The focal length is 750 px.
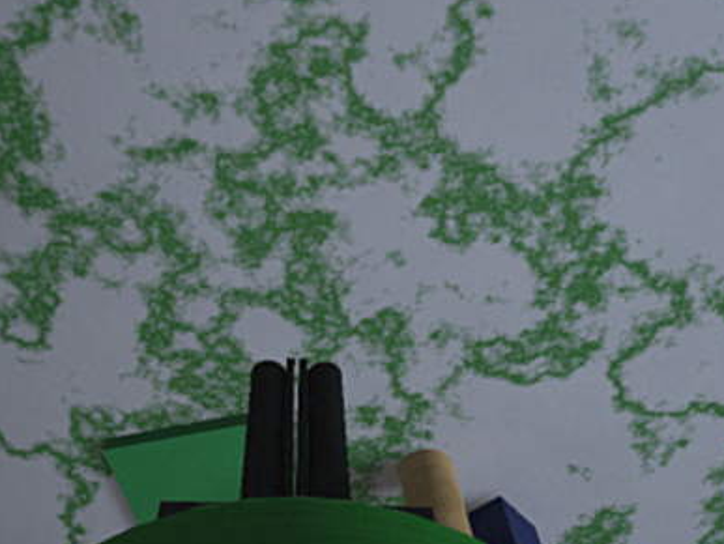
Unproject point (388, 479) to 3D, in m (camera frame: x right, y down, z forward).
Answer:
(0.010, 0.084, 0.317)

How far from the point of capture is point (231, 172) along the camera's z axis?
232 millimetres

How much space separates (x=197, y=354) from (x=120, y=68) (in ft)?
0.355

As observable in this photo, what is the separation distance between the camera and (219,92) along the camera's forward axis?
0.217 m

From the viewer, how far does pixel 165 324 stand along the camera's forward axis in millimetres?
262

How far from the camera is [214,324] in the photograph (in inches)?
10.40

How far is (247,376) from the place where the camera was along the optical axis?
0.915ft

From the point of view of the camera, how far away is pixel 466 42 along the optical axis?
8.53 inches

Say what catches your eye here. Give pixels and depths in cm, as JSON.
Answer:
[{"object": "tile", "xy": [178, 464], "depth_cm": 29.2}, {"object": "cube", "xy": [511, 537], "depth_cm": 31.2}]

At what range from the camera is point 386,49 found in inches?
8.47

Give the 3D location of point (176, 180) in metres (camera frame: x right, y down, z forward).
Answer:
(-0.058, -0.029, 0.231)

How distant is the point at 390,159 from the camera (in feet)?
0.772
